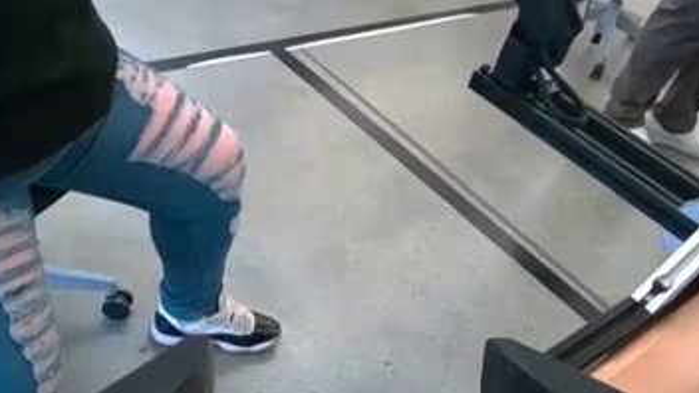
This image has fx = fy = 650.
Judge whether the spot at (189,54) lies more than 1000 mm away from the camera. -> yep
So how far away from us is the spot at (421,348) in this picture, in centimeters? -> 151.4 cm
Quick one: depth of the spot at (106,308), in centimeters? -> 135.2 cm
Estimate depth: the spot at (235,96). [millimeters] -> 2220 mm
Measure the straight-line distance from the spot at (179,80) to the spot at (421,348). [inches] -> 50.3 in
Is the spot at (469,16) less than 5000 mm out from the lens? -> yep
